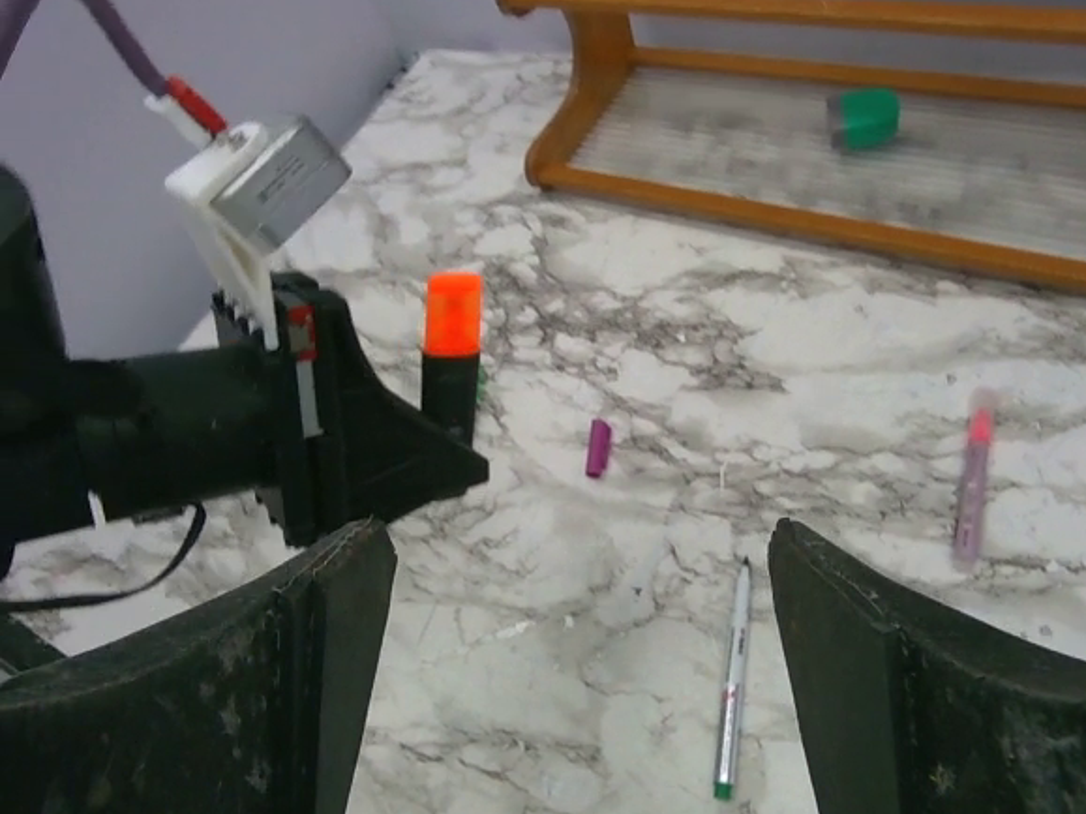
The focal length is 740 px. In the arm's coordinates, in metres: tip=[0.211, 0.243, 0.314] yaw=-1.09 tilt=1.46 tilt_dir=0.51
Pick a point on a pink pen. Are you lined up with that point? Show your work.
Pink pen: pixel (972, 486)
Where the gripper would land, going straight down: (739, 781)
Error right in the image ~ 0.154 m
Error up in the image ~ 0.149 m
Image right, in the arm's axes = (cos(yaw), sin(yaw)) = (cos(-1.09), sin(-1.09)) = (0.462, -0.887)
Image up, in the arm's axes = (-sin(yaw), cos(yaw)) = (0.887, 0.462)
Move = error right * image right + error up * image up = 0.154 * (0.462, -0.887) + 0.149 * (0.887, 0.462) = (0.203, -0.068) m
Target = tip + move = (0.211, 0.243) + (0.203, -0.068) = (0.414, 0.175) m
Length of the move = sqrt(0.203**2 + (-0.068)**2) = 0.214 m
Lined up (within 0.02 m)? 0.214 >= 0.02, so no
